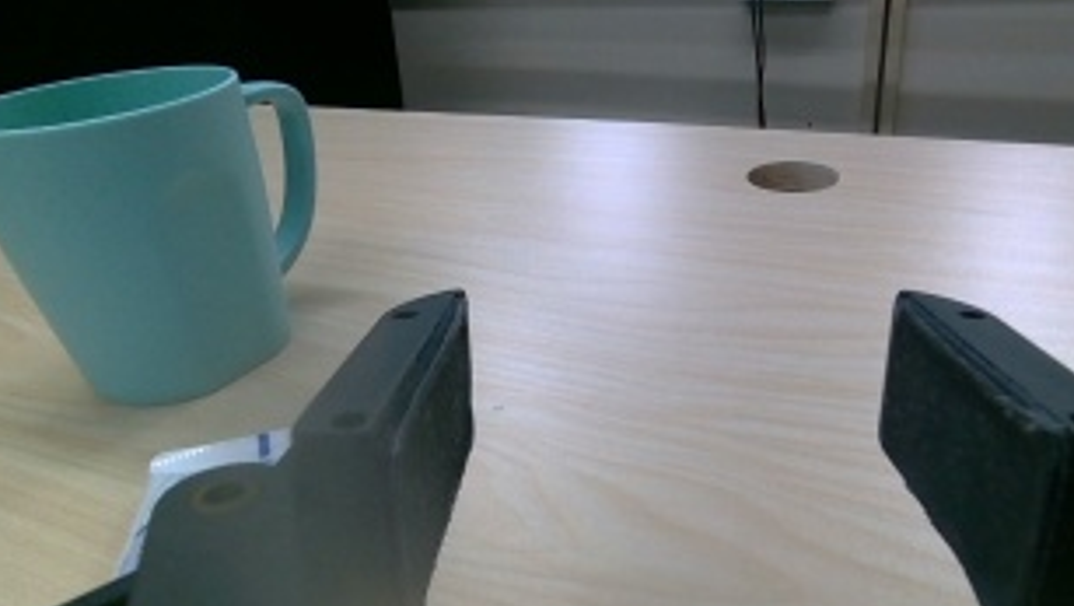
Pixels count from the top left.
Estimate the mug @ 103,162's real width, not how big it looks in the image. Answer in millimetres. Answer: That'd be about 107 mm.
Depth estimate for the mug @ 103,162, please. Answer in millimetres. Answer: Somewhere near 218 mm.
